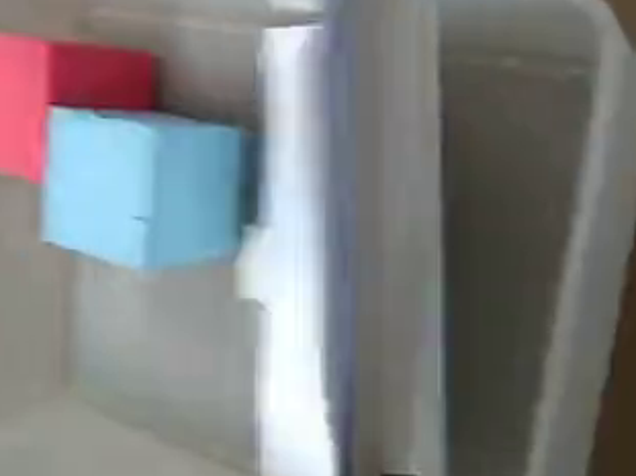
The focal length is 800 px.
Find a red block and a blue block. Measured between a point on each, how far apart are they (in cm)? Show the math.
Red block: at (15, 76), depth ≈ 34.6 cm
Blue block: at (142, 186), depth ≈ 32.2 cm
Gap in the image plane ≈ 8.2 cm
Depth gap = 34.6 - 32.2 = 2.4 cm
Straight-line distance = sqrt(gap in the image plane^2 + depth gap^2) = sqrt(8.2^2 + 2.4^2) = 8.5 cm
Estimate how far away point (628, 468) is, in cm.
30.4
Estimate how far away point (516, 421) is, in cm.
32.1
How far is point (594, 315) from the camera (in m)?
0.240
